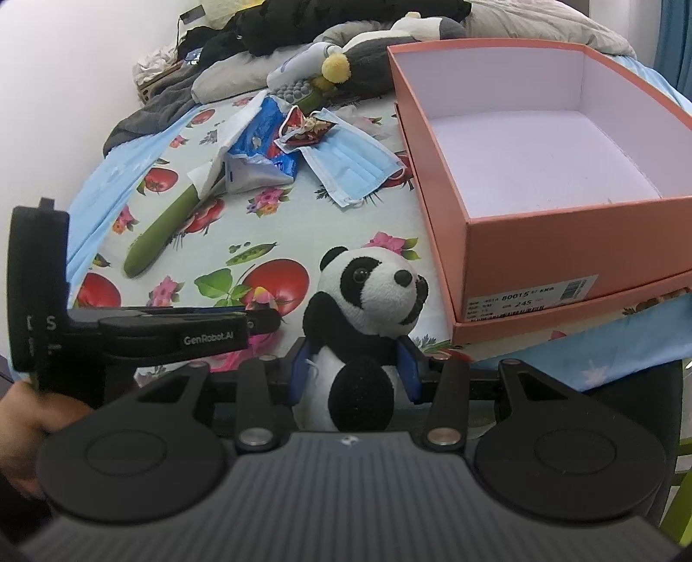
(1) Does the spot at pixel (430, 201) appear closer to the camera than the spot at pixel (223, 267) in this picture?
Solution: yes
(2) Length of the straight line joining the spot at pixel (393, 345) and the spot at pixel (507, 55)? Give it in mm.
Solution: roughly 422 millimeters
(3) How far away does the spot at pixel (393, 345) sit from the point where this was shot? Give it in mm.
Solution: Close to 141 millimeters.
